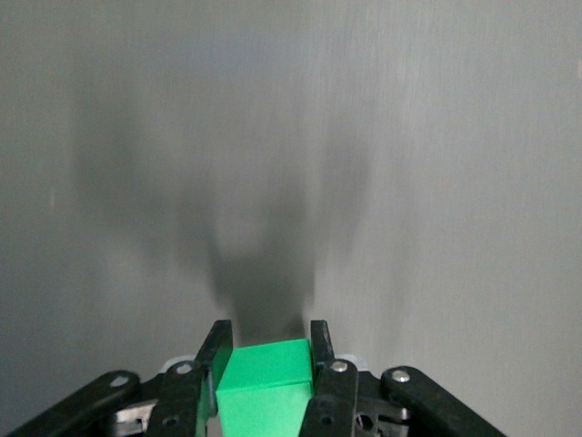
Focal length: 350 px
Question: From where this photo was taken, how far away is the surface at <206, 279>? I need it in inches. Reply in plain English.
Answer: The distance between the lens and the surface at <206, 279> is 6.9 inches.

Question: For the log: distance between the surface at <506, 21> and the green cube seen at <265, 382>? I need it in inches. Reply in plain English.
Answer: The distance from the surface at <506, 21> to the green cube seen at <265, 382> is 7.2 inches.

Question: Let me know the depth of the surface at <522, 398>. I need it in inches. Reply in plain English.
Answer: The z-distance from the camera to the surface at <522, 398> is 7.3 inches.

